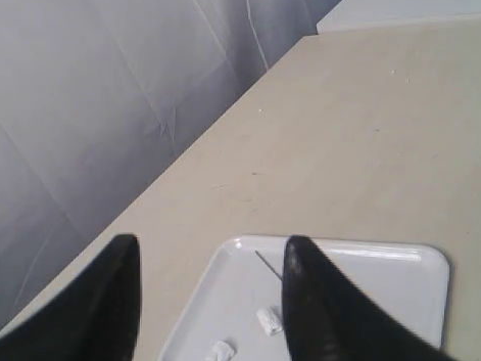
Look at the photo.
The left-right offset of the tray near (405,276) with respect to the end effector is 19.1 centimeters to the right.
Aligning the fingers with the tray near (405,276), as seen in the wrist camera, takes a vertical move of 22.9 centimeters down.
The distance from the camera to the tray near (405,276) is 49.3 centimeters.
